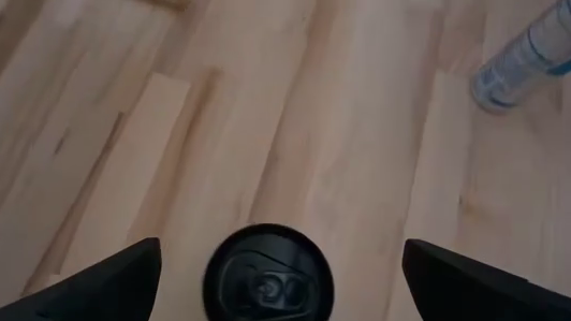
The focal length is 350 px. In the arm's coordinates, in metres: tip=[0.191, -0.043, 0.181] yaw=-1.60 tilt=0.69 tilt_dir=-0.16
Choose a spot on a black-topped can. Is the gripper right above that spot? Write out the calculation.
Black-topped can: at (266, 288)
Where the gripper would land: (272, 272)
Error right in the image ≈ -0.003 m
Error up in the image ≈ -0.007 m
Image right, in the arm's axes = (cos(yaw), sin(yaw)) = (cos(-1.60), sin(-1.60)) = (-0.029, -1.000)
Image up, in the arm's axes = (-sin(yaw), cos(yaw)) = (1.000, -0.029)
Move = error right × image right + error up × image up = -0.003 × (-0.029, -1.000) + (-0.007) × (1.000, -0.029) = (-0.007, 0.003) m
Goal = tip + move = (0.191, -0.043) + (-0.007, 0.003) = (0.184, -0.040) m
Length of the move = √((-0.007)² + 0.003²) = 0.008 m
Lined up (within 0.02 m)? 0.008 < 0.02, so yes
